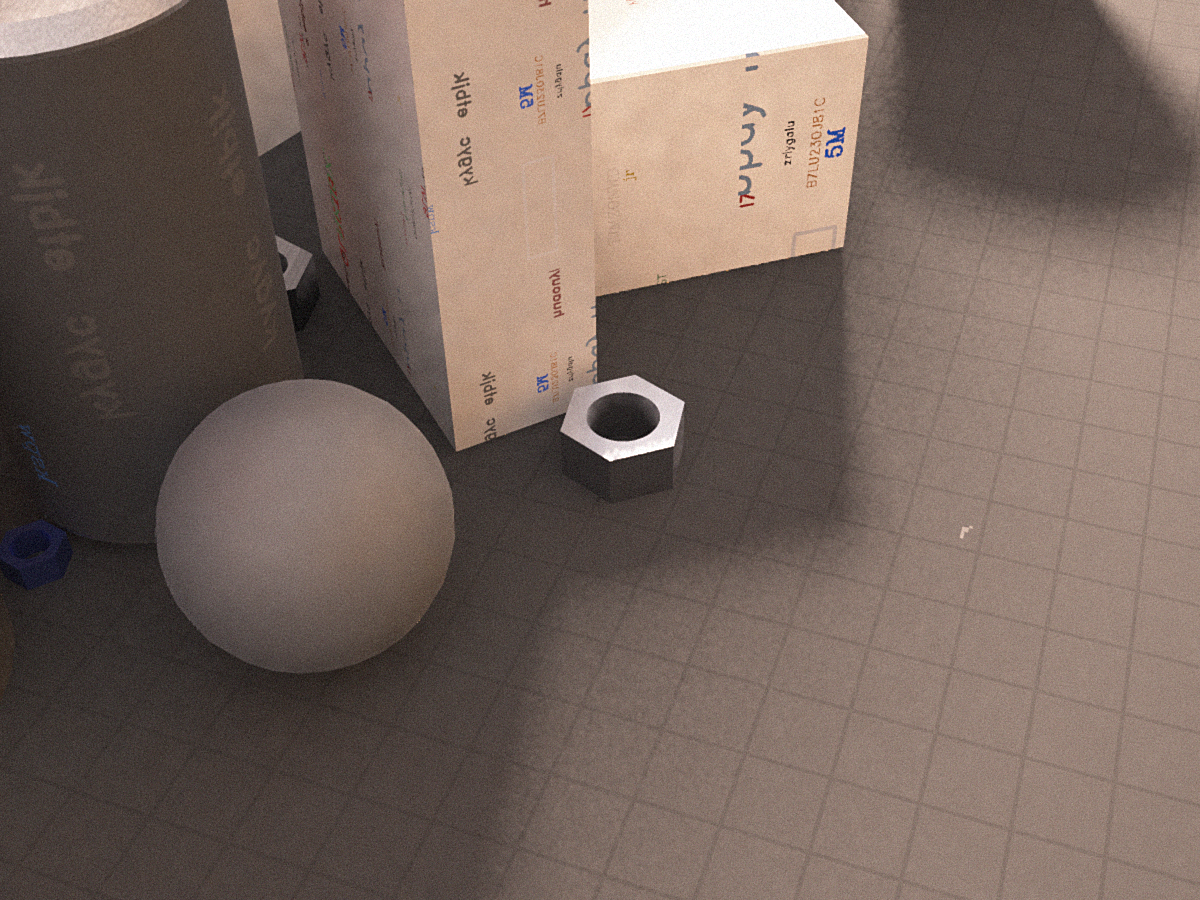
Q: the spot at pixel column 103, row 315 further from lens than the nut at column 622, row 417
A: No
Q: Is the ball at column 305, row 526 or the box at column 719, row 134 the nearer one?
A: The ball
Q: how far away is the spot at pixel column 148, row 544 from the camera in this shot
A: 31.4 cm
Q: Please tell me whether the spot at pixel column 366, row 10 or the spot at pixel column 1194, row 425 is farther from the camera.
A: The spot at pixel column 1194, row 425
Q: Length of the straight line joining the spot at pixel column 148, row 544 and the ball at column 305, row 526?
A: 8.0 cm
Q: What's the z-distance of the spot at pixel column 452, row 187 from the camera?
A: 28.7 cm
